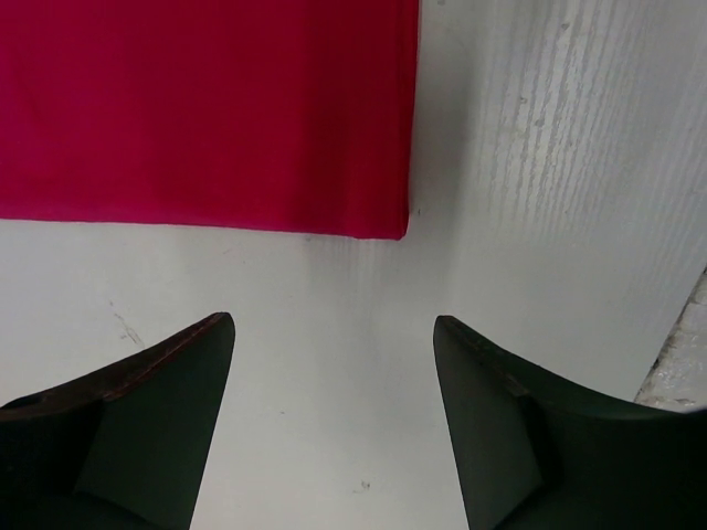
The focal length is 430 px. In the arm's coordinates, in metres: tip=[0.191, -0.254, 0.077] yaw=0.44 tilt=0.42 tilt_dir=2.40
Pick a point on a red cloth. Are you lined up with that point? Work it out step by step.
Red cloth: at (222, 113)
Going straight down, the gripper lands at: (359, 246)
Error right in the picture: about -0.055 m
Error up in the picture: about 0.059 m
Picture right, in the arm's axes = (cos(yaw), sin(yaw)) = (cos(0.44), sin(0.44)) = (0.905, 0.426)
Picture up, in the arm's axes = (-sin(yaw), cos(yaw)) = (-0.426, 0.905)
Move = error right * picture right + error up * picture up = -0.055 * (0.905, 0.426) + 0.059 * (-0.426, 0.905) = (-0.075, 0.030) m
New position = tip + move = (0.191, -0.254) + (-0.075, 0.030) = (0.116, -0.224) m
Length of the move = sqrt((-0.075)^2 + 0.030^2) = 0.081 m
Lined up (within 0.02 m)? 0.081 >= 0.02, so no
